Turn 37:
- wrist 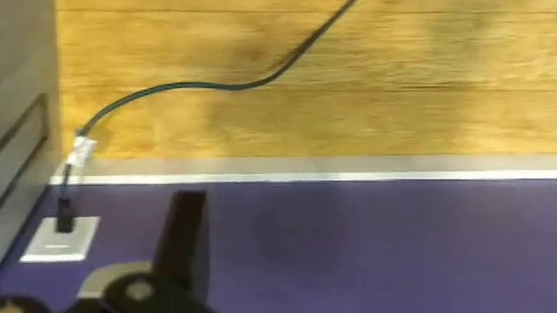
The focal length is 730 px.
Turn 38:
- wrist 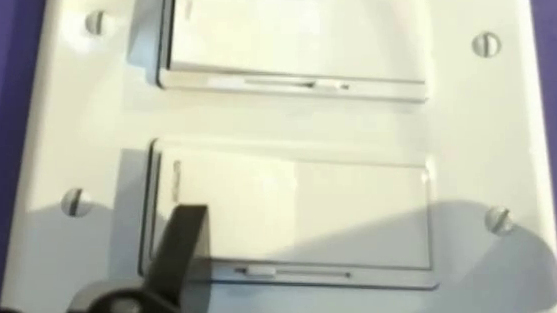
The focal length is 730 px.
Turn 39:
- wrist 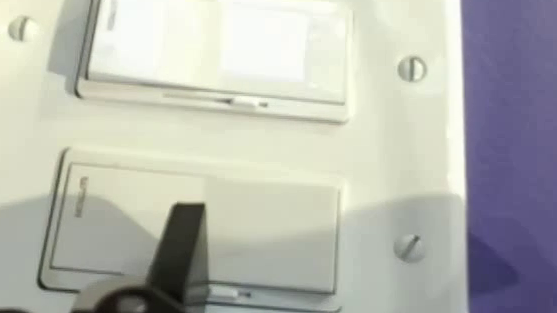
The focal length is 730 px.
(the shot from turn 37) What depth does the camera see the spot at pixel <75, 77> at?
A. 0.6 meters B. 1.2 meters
B

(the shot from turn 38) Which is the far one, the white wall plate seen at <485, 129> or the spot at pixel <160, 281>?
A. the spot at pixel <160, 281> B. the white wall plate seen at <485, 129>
B

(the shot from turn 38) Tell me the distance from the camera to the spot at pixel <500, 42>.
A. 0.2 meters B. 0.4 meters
A

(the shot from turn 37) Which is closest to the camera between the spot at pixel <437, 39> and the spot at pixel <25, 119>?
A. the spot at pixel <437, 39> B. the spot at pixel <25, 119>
B

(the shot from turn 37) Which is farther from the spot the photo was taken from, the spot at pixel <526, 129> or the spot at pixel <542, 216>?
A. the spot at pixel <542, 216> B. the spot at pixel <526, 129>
B

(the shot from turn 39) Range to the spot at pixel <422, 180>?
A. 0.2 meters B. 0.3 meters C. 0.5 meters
A

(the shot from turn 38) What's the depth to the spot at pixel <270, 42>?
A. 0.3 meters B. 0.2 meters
B

